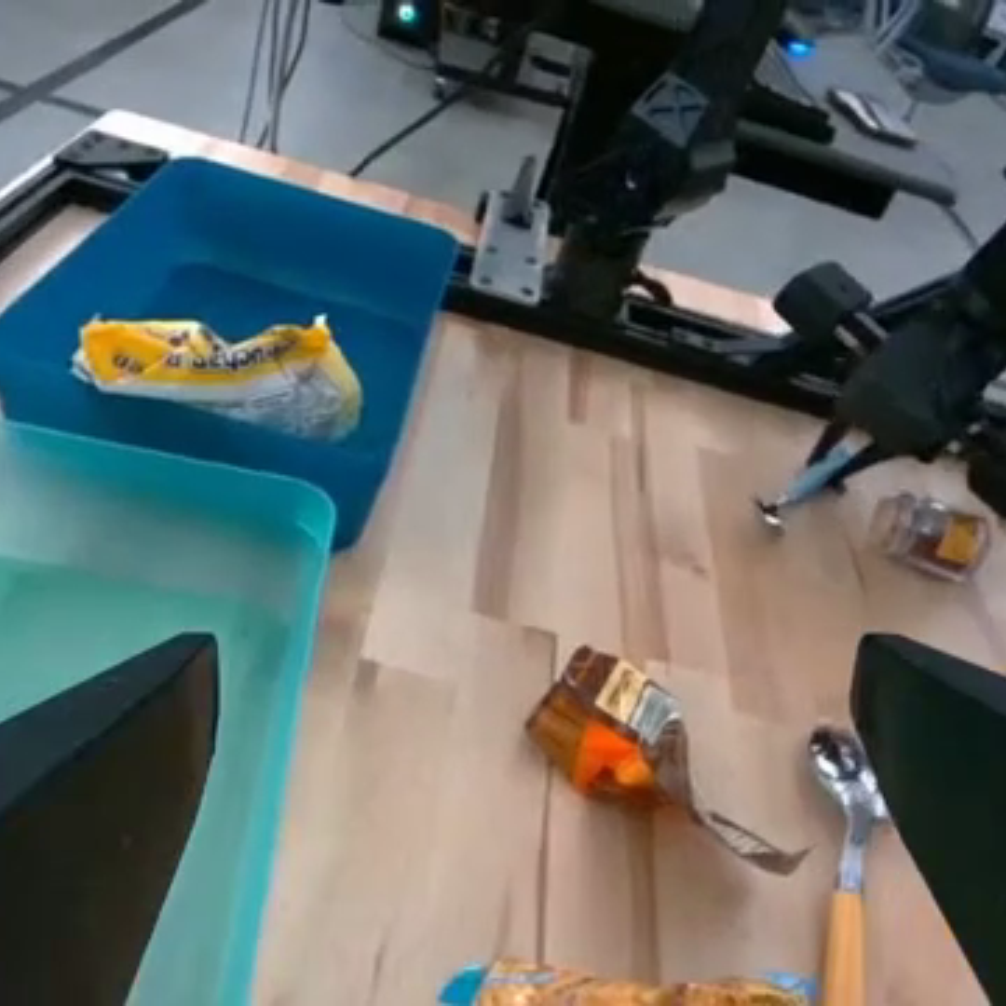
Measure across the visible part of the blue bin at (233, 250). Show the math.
Actual size ≈ 20.1 cm
Edges: (63, 260), (412, 398)
Size in the image = √((412 − 63)² + (398 − 260)²) = 375 px
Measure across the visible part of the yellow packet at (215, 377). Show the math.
Actual size ≈ 12.3 cm
Edges: (76, 377), (356, 377)
Size in the image = 356 − 76 = 280 px
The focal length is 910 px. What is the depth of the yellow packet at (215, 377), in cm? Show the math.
Distance = focal length × actual size ÷ size in the image = 910 × 12.3 ÷ 280 = 40.0 cm
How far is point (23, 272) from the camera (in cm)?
53.6
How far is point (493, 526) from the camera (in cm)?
48.0
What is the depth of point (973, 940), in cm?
8.6
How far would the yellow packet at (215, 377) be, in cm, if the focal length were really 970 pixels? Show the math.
Distance = focal length × actual size ÷ size in the image = 970 × 12.3 ÷ 280 = 42.6 cm
